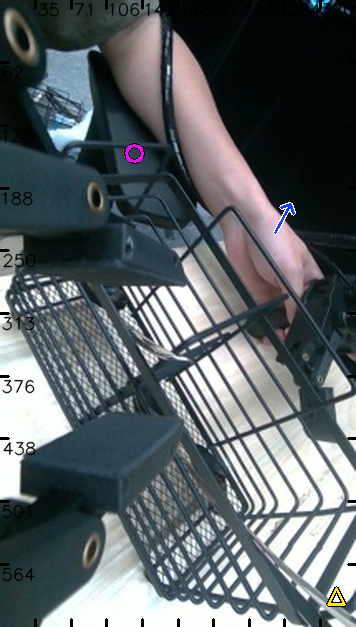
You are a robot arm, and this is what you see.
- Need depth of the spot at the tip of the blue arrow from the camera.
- around 114.7cm
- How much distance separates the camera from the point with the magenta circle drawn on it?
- around 34.8cm
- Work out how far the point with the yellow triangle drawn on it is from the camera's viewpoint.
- around 27.5cm
